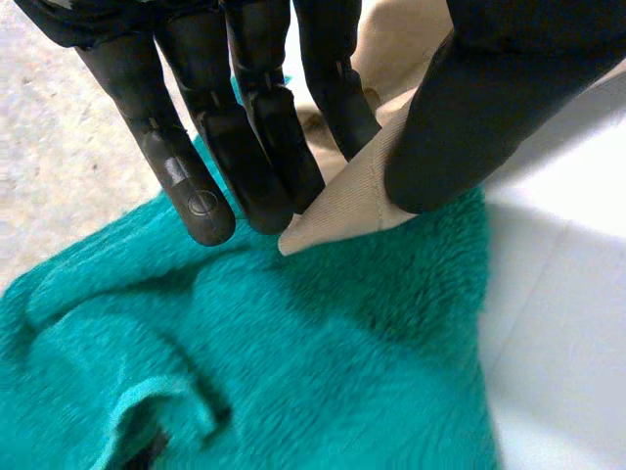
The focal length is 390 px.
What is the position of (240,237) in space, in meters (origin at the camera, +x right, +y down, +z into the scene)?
(-0.036, 0.000, 0.187)

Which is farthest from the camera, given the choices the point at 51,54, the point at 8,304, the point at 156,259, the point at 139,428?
the point at 51,54

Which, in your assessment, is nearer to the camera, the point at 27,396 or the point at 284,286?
the point at 284,286

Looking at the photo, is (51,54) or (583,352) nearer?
(583,352)

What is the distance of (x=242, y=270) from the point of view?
0.592ft

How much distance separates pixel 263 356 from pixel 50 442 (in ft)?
0.41

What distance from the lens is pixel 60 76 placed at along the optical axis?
0.48 metres

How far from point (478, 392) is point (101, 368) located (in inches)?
6.46

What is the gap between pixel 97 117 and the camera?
510mm

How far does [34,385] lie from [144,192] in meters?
0.40

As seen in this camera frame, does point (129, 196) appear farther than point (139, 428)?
Yes

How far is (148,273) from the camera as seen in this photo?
199mm

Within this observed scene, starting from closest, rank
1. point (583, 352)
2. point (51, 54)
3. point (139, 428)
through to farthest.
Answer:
point (583, 352), point (139, 428), point (51, 54)

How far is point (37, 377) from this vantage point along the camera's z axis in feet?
0.68

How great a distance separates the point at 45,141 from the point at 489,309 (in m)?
0.56

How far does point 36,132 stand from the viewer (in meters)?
0.48

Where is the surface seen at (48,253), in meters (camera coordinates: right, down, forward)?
(-0.359, 0.020, 0.515)

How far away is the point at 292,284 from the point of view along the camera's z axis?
16.4cm

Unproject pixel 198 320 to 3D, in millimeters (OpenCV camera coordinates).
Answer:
(-54, 38, 178)

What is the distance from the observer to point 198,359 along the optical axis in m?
0.17

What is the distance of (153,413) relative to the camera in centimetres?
15.6

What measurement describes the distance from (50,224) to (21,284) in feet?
1.03

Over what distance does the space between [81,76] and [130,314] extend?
1.448 feet
